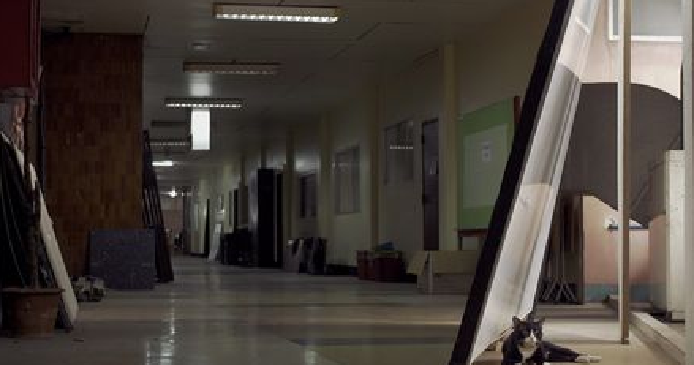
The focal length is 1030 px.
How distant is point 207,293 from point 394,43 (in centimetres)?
380

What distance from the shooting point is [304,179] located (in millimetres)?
21689

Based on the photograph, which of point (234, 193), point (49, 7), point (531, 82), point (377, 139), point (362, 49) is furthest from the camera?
point (234, 193)

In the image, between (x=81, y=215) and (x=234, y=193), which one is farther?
(x=234, y=193)

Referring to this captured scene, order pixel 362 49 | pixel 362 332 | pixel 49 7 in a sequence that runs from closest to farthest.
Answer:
1. pixel 362 332
2. pixel 49 7
3. pixel 362 49

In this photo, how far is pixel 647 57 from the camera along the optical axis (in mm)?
9166

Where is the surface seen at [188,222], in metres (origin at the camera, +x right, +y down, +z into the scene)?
(-7.11, 1.78, 46.39)

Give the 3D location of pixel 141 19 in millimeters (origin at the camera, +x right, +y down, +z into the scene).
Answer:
(-2228, -1764, 11231)

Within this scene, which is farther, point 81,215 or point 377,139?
point 377,139

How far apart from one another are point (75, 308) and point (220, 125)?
14.5 meters

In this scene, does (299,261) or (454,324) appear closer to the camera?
(454,324)

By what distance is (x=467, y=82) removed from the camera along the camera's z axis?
1226 centimetres

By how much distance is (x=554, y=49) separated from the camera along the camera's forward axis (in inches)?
178

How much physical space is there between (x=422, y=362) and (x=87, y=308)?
4.57 metres

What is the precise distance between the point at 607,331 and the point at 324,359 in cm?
252

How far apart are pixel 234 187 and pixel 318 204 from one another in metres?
10.0

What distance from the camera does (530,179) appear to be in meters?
4.41

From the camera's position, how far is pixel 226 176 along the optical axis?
31.2 m

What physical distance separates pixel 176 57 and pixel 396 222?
3.95m

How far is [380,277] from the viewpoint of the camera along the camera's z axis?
569 inches

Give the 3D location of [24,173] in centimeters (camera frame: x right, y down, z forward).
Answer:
(-203, -6, 648)

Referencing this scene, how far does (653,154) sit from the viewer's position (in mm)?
8841

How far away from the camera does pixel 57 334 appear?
6.30 m
